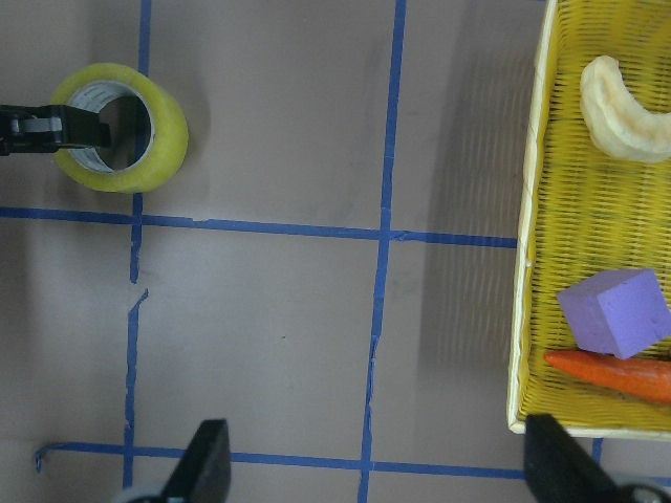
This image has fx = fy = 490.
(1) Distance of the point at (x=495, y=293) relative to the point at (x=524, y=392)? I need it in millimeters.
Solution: 97 mm.
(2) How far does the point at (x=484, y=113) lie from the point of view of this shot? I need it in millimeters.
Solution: 468 mm.
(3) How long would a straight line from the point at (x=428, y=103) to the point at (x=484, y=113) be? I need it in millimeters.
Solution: 56 mm.
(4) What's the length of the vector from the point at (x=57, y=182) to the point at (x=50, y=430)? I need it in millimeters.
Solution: 251 mm.
